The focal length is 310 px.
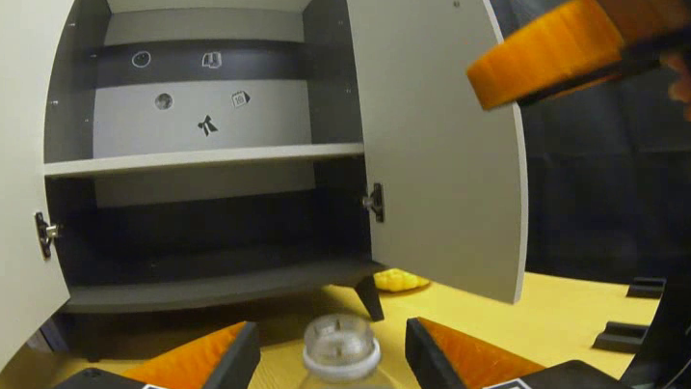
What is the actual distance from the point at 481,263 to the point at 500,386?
0.798ft

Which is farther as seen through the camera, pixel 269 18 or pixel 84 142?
pixel 269 18

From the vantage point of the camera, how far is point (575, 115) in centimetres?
75.9

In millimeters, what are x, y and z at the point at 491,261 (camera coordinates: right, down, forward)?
(150, 78, 284)

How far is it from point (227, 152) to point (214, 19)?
507mm

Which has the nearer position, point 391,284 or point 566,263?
point 391,284

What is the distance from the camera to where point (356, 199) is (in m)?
0.517

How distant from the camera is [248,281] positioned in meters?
0.416

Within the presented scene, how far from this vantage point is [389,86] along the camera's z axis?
391 mm

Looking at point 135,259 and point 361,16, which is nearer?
point 361,16

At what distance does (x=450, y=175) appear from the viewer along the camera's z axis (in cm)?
32.3

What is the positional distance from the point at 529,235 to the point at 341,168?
81.4 cm

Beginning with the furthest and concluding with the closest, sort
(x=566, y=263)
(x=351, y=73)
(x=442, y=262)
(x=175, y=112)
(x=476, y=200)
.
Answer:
(x=566, y=263), (x=175, y=112), (x=351, y=73), (x=442, y=262), (x=476, y=200)

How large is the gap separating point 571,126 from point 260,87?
0.943m

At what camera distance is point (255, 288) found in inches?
15.48

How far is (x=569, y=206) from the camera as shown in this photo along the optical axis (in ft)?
2.740

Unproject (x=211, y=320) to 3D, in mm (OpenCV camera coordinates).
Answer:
(-258, 286, 519)

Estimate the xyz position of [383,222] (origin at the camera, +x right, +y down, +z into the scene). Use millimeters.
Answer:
(55, 47, 448)

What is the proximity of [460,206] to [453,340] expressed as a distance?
0.220 meters

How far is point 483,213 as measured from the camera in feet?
0.949

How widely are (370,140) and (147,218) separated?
18.87 inches

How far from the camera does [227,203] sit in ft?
2.003

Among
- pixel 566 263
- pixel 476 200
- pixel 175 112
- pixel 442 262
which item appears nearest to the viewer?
pixel 476 200
